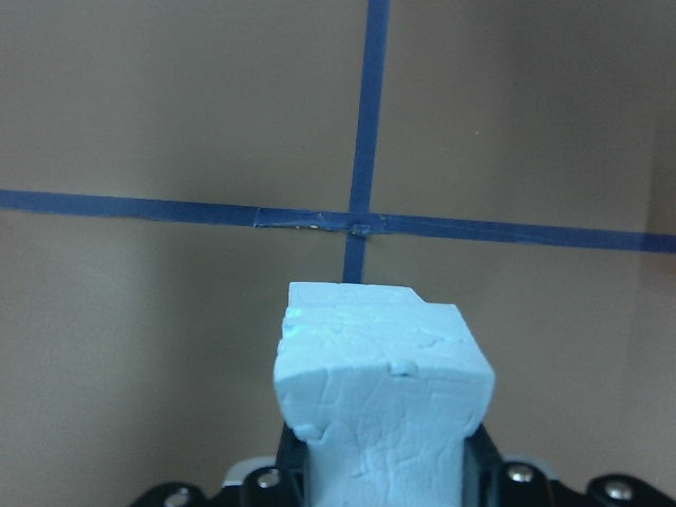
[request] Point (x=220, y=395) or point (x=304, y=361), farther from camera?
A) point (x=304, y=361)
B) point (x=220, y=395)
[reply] B
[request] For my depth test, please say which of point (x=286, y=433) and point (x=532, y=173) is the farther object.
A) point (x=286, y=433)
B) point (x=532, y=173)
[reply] B
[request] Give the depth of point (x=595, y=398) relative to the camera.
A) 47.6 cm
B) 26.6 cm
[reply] B
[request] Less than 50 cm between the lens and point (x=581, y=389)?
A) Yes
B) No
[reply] A
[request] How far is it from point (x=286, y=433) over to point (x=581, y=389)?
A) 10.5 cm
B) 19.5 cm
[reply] B
